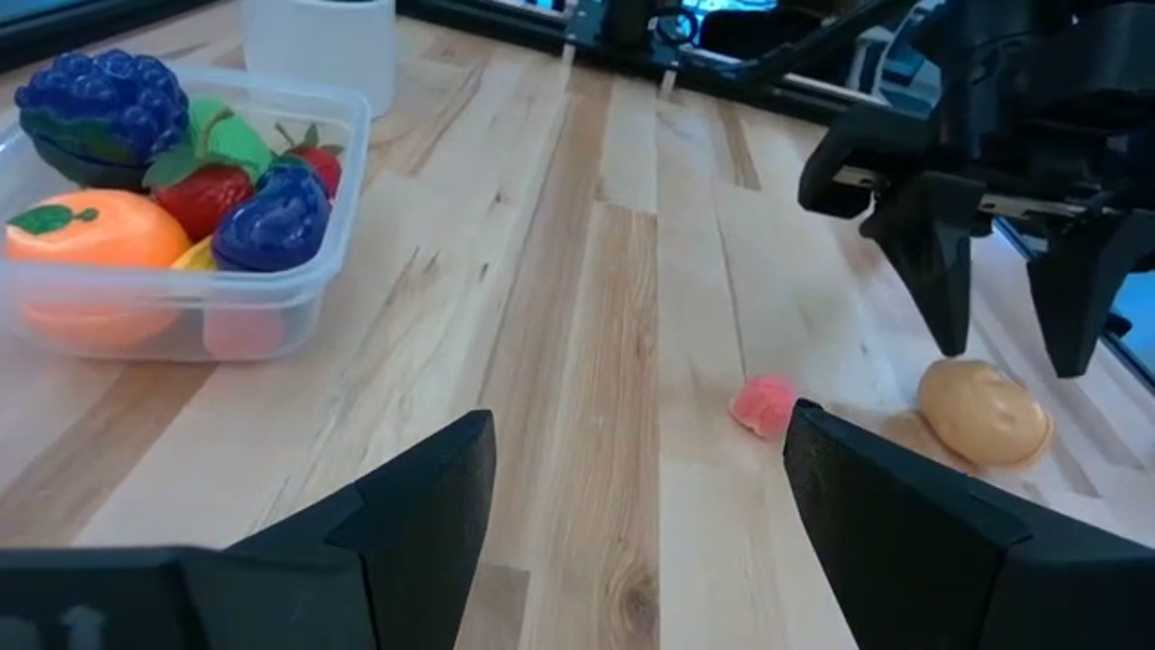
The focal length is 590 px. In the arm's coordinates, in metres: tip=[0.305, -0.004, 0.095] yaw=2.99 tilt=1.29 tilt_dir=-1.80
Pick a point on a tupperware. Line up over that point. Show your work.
Tupperware: at (199, 315)
Going straight down, the gripper lands: below the image
Offset right in the image ≈ -0.130 m
Offset up in the image ≈ 0.086 m
Image right, in the arm's axes = (cos(yaw), sin(yaw)) = (cos(2.99), sin(2.99)) = (-0.989, 0.151)
Image up, in the arm's axes = (-sin(yaw), cos(yaw)) = (-0.151, -0.989)
Move = offset right × image right + offset up × image up = -0.130 × (-0.989, 0.151) + 0.086 × (-0.151, -0.989) = (0.116, -0.105) m
Target = tip + move = (0.305, -0.004) + (0.116, -0.105) = (0.421, -0.109) m
Length of the move = √(0.116² + (-0.105)²) = 0.156 m
Lined up already (within 0.02 m)? 0.156 ≥ 0.02, so no
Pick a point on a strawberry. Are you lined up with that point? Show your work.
Strawberry: at (199, 181)
Going straight down, the gripper lands: below the image
Offset right in the image ≈ -0.148 m
Offset up in the image ≈ 0.131 m
Image right, in the arm's axes = (cos(yaw), sin(yaw)) = (cos(2.99), sin(2.99)) = (-0.989, 0.151)
Image up, in the arm's axes = (-sin(yaw), cos(yaw)) = (-0.151, -0.989)
Move = offset right × image right + offset up × image up = -0.148 × (-0.989, 0.151) + 0.131 × (-0.151, -0.989) = (0.127, -0.152) m
Target = tip + move = (0.305, -0.004) + (0.127, -0.152) = (0.432, -0.156) m
Length of the move = √(0.127² + (-0.152)²) = 0.198 m
Lined up (within 0.02 m)? 0.198 ≥ 0.02, so no
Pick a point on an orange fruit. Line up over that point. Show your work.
Orange fruit: at (94, 226)
Going straight down, the gripper lands: below the image
Offset right in the image ≈ -0.167 m
Offset up in the image ≈ 0.100 m
Image right, in the arm's axes = (cos(yaw), sin(yaw)) = (cos(2.99), sin(2.99)) = (-0.989, 0.151)
Image up, in the arm's axes = (-sin(yaw), cos(yaw)) = (-0.151, -0.989)
Move = offset right × image right + offset up × image up = -0.167 × (-0.989, 0.151) + 0.100 × (-0.151, -0.989) = (0.150, -0.124) m
Target = tip + move = (0.305, -0.004) + (0.150, -0.124) = (0.455, -0.128) m
Length of the move = √(0.150² + (-0.124)²) = 0.195 m
Lined up already (within 0.02 m)? 0.195 ≥ 0.02, so no
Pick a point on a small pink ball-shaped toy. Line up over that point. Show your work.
Small pink ball-shaped toy: at (760, 407)
Going straight down, the gripper lands: below the image
Offset right in the image ≈ 0.089 m
Offset up in the image ≈ 0.109 m
Image right, in the arm's axes = (cos(yaw), sin(yaw)) = (cos(2.99), sin(2.99)) = (-0.989, 0.151)
Image up, in the arm's axes = (-sin(yaw), cos(yaw)) = (-0.151, -0.989)
Move = offset right × image right + offset up × image up = 0.089 × (-0.989, 0.151) + 0.109 × (-0.151, -0.989) = (-0.104, -0.094) m
Target = tip + move = (0.305, -0.004) + (-0.104, -0.094) = (0.201, -0.098) m
Length of the move = √((-0.104)² + (-0.094)²) = 0.140 m
Lined up already (within 0.02 m)? 0.140 ≥ 0.02, so no
